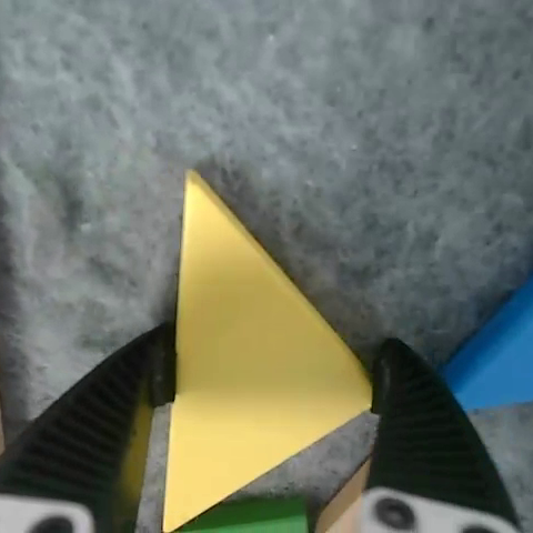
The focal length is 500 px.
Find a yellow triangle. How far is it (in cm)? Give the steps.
Position in the image: (269, 380)
Edges: (178, 351), (359, 363)
Span in pixels = √((359 - 178)² + (363 - 351)²) = 181 px
Real span ≈ 4.0 cm
Distance from the camera = focal length × real span / span in pixels = 500 × 4.0 / 181 = 11.0 cm
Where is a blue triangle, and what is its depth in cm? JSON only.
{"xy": [519, 361], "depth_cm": 10.7}
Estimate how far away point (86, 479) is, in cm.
8.0
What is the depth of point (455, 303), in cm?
11.3
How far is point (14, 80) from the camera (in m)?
0.10
